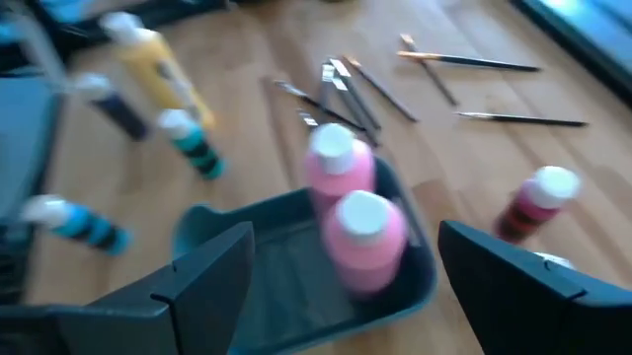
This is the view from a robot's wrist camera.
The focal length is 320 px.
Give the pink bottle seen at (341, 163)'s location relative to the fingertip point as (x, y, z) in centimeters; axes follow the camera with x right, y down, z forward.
[0.1, -2.7, 9.1]
